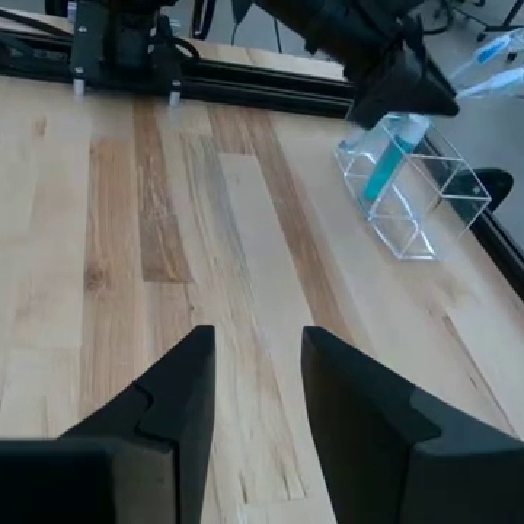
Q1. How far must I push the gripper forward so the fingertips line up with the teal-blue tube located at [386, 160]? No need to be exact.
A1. Approx. 15 inches.

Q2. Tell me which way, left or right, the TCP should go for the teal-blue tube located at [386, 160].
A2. Right.

